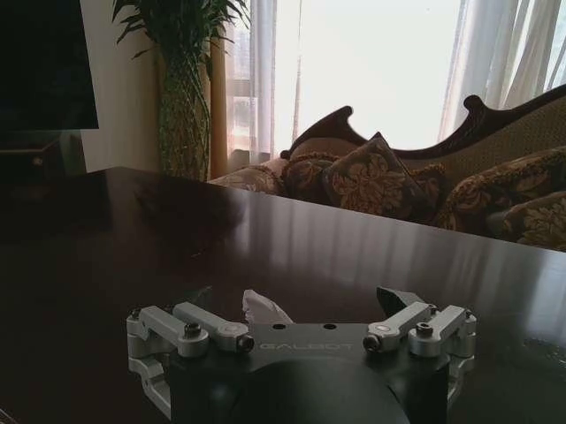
The image puts the spot at pixel column 249, row 243 at a depth of 0.42 m.
Looking through the camera, the spot at pixel column 135, row 125 is about 2.65 m away.
Ranking the spot at pixel column 435, row 88 and the spot at pixel column 249, row 50 by depth, the farther comes out as the spot at pixel column 249, row 50.
The spot at pixel column 508, row 141 lies at roughly 1.39 m from the camera.
The camera sees the spot at pixel column 405, row 277 at a depth of 0.36 m.
